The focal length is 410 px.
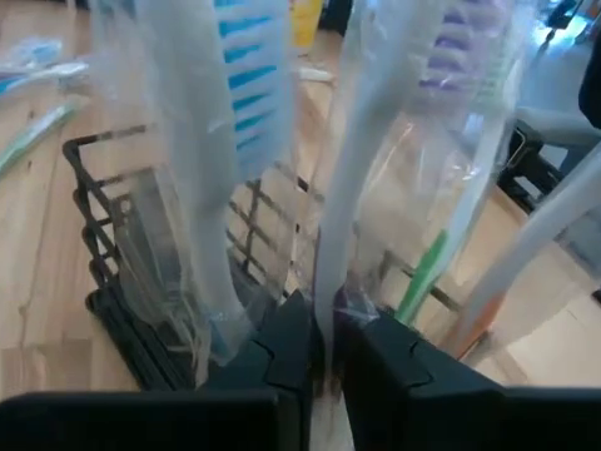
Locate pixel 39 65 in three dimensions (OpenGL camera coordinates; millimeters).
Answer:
(-262, 160, -396)

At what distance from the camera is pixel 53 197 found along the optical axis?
0.272m

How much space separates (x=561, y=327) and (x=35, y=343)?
32.2 centimetres

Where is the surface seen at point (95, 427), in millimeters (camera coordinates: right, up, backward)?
(-18, -18, -35)

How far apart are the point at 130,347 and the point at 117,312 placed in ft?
0.065

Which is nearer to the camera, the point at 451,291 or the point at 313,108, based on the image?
the point at 451,291

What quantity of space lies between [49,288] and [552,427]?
24.6 centimetres

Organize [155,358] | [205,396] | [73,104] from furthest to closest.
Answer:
[73,104] → [155,358] → [205,396]

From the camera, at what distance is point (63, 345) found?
0.653 feet

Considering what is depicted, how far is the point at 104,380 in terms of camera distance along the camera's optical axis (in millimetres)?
191

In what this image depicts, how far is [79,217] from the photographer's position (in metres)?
0.264

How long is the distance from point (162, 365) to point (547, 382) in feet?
0.728

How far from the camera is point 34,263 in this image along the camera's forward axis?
0.231 m

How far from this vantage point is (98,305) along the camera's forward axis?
8.16 inches

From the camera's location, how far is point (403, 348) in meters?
0.071

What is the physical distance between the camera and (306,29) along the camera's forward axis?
0.550 meters

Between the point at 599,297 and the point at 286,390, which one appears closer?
the point at 286,390
